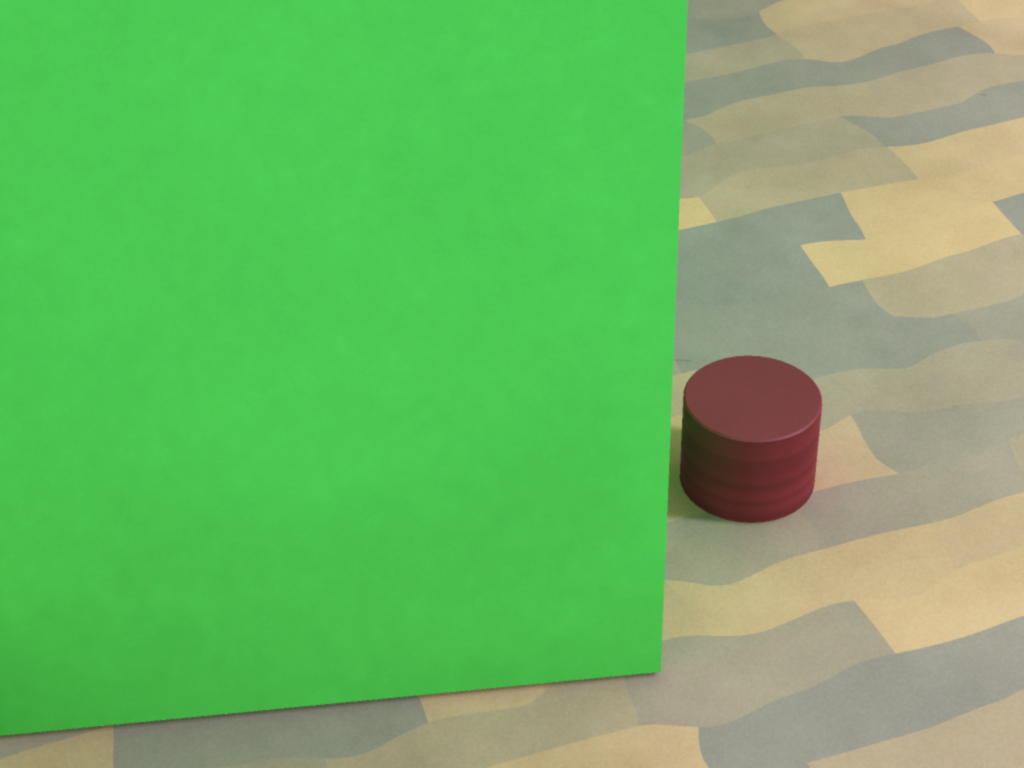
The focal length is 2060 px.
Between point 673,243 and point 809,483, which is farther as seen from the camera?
point 809,483

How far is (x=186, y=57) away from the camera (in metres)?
0.347

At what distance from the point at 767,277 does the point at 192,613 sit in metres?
0.214

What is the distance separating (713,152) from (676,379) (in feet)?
0.368

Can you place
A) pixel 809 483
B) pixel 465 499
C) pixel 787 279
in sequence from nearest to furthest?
pixel 465 499 < pixel 809 483 < pixel 787 279

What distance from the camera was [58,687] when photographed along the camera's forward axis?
1.427 feet

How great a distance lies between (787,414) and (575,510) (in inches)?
3.28

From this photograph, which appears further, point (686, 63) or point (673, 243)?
point (686, 63)

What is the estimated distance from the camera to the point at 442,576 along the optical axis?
0.428m

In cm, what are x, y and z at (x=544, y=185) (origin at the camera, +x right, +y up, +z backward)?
(0.6, 3.6, -37.1)

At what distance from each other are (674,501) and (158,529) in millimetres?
141

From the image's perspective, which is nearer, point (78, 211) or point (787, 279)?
point (78, 211)

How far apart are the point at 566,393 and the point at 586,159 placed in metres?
0.053

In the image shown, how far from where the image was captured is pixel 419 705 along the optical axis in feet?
1.470

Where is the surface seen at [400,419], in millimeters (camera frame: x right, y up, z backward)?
(-22, -7, -401)

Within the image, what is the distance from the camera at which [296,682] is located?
1.451 ft

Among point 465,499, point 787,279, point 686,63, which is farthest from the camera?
point 686,63

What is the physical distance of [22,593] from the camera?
1.369 ft

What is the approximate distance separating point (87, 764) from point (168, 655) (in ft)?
0.098

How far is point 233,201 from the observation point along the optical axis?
1.200ft

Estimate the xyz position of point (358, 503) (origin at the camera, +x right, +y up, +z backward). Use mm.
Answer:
(-31, -24, -413)

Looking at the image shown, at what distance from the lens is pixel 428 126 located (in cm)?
36.1

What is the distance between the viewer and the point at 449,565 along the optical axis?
0.426 meters
